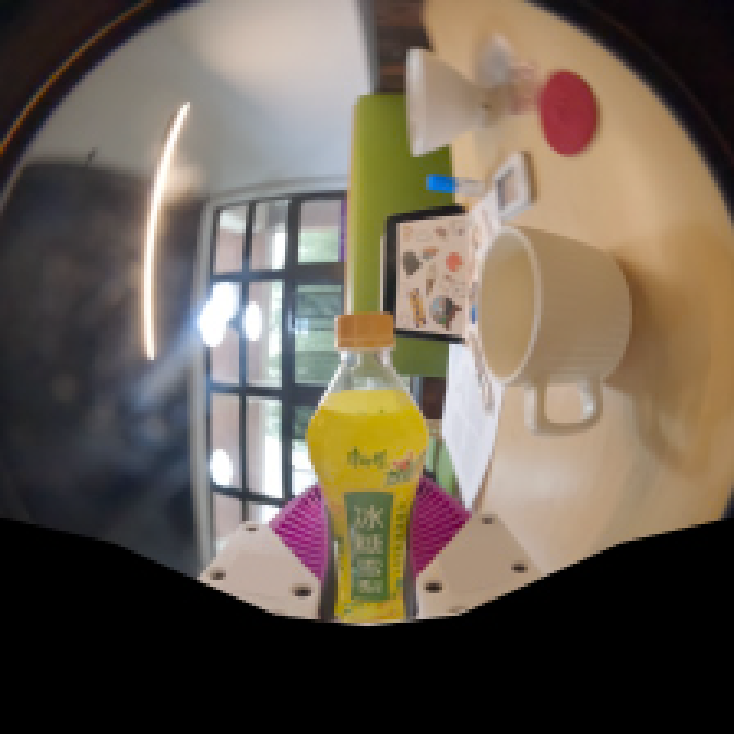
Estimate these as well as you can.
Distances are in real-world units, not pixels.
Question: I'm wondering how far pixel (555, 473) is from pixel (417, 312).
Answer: That's roughly 40.1 cm.

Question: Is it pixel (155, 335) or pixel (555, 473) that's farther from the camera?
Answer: My answer is pixel (155, 335).

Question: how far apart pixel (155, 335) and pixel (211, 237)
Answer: Straight line: 135.3 cm.

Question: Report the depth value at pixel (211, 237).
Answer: Somewhere near 275.8 cm.

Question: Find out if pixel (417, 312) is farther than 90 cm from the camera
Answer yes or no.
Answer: no

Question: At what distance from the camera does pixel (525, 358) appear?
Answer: 10.8 cm from the camera.

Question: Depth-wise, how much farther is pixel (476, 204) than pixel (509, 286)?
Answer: Around 20.2 cm, I think.

